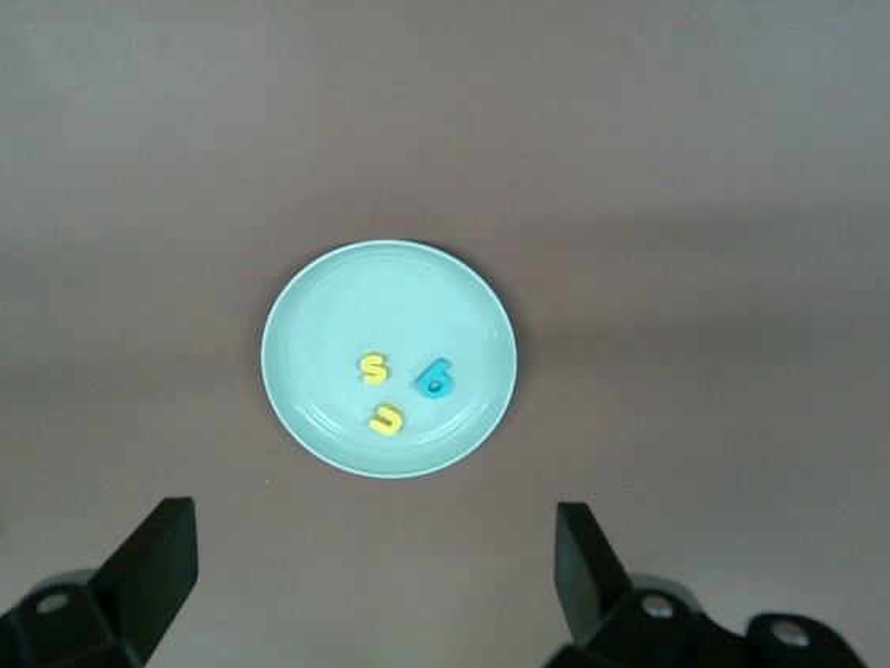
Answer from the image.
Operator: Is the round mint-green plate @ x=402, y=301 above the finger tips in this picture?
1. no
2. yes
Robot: 2.
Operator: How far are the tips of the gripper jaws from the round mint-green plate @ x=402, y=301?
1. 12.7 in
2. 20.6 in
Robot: 1.
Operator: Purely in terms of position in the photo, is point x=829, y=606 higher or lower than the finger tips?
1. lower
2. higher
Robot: 1.
